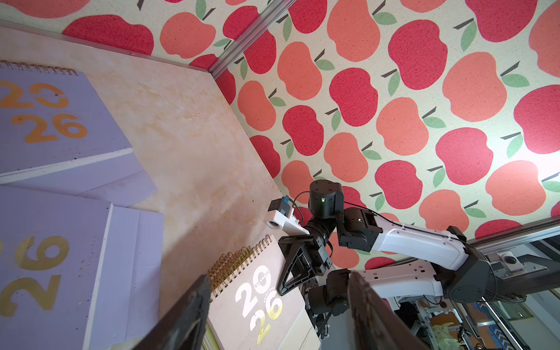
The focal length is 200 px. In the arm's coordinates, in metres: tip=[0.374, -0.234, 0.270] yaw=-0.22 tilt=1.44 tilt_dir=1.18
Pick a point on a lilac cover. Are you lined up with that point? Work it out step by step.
Lilac cover: pixel (106, 131)
Spot straight below the gripper: below the picture
Error right in the picture ≈ -0.126 m
Error up in the picture ≈ 0.230 m
Picture right, in the arm's axes = (cos(yaw), sin(yaw)) = (cos(-0.22), sin(-0.22)) = (0.976, -0.218)
Picture up, in the arm's axes = (-sin(yaw), cos(yaw)) = (0.218, 0.976)
Move = error right × picture right + error up × picture up = -0.126 × (0.976, -0.218) + 0.230 × (0.218, 0.976) = (-0.073, 0.252) m
New position = tip + move = (0.374, -0.234) + (-0.073, 0.252) = (0.301, 0.018) m
Distance to move = √((-0.073)² + 0.252²) = 0.262 m
Lined up (within 0.02 m)? 0.262 ≥ 0.02, so no
